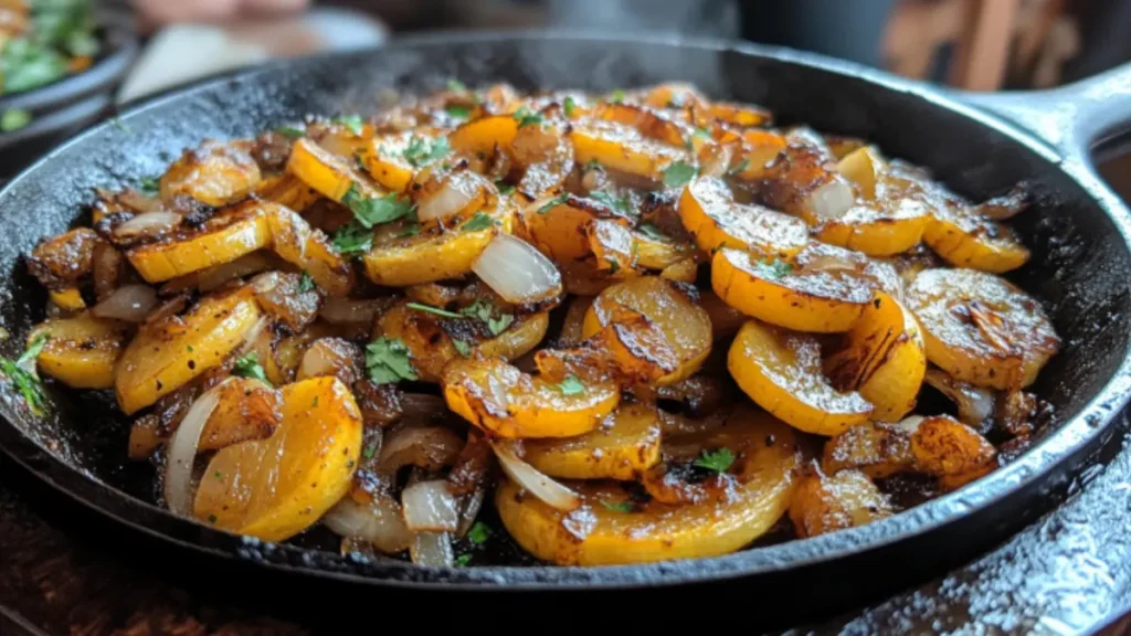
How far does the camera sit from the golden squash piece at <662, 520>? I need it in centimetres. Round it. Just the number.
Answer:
28
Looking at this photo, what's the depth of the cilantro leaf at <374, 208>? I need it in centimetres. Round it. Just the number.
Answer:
33
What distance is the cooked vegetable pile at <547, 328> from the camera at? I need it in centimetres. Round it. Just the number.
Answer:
32
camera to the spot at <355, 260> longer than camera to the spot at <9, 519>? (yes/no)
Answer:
Yes
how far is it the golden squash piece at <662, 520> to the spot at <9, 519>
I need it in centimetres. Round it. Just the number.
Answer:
13
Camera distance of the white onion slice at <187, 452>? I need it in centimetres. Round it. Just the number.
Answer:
29
